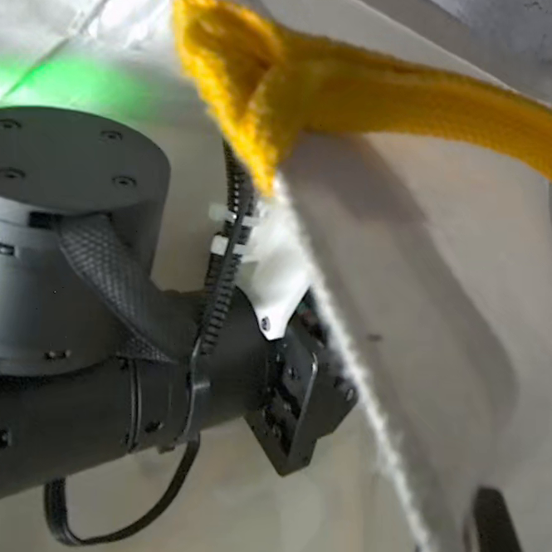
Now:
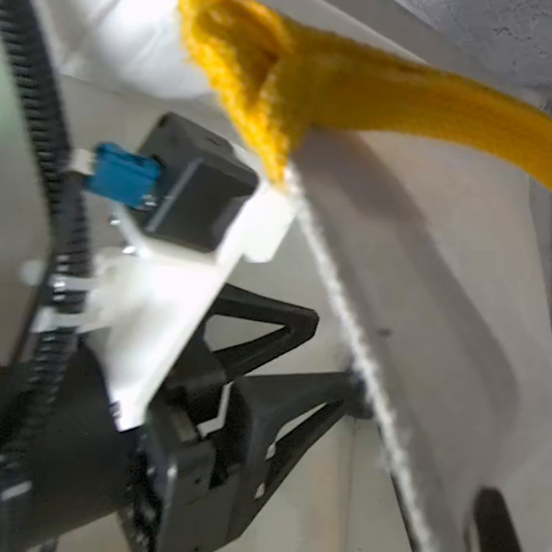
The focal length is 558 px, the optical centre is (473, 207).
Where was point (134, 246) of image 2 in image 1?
moved
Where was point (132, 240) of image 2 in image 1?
moved
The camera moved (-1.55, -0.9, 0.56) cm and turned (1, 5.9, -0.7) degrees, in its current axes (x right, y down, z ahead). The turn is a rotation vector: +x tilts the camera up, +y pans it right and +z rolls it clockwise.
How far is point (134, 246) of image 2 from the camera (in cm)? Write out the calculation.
Same point in image 1: it moved, so can't triangulate
Estimated depth ≈ 16.1 cm
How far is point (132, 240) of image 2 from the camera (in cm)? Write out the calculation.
Same point in image 1: it moved, so can't triangulate
Estimated depth ≈ 15.8 cm
